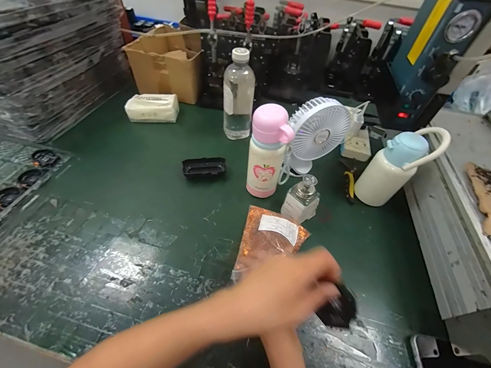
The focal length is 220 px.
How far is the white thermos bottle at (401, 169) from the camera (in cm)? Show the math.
Opposite edges: (359, 199), (441, 127)
Real size ≈ 24.2 cm
Size in the image = √((441 - 359)² + (199 - 127)²) = 109 px
Depth = focal length × real size / size in the image = 220 × 24.2 / 109 = 48.8 cm
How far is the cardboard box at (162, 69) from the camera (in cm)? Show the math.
Opposite edges: (123, 51), (202, 51)
Real size ≈ 28.3 cm
Size in the image = 202 - 123 = 79 px
Depth = focal length × real size / size in the image = 220 × 28.3 / 79 = 78.8 cm
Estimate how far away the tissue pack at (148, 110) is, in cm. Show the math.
Opposite edges: (124, 108), (179, 108)
Real size ≈ 17.4 cm
Size in the image = 179 - 124 = 55 px
Depth = focal length × real size / size in the image = 220 × 17.4 / 55 = 69.6 cm
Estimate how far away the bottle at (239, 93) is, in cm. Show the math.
Opposite edges: (238, 47), (238, 139)
Real size ≈ 25.0 cm
Size in the image = 139 - 47 = 92 px
Depth = focal length × real size / size in the image = 220 × 25.0 / 92 = 59.8 cm
